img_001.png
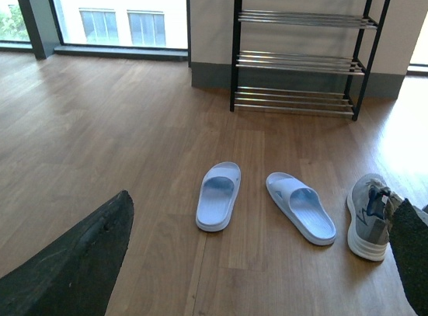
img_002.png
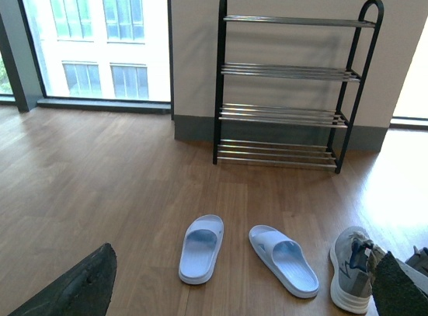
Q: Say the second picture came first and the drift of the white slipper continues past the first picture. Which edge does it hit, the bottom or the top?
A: the top
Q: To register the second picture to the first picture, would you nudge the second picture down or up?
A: up
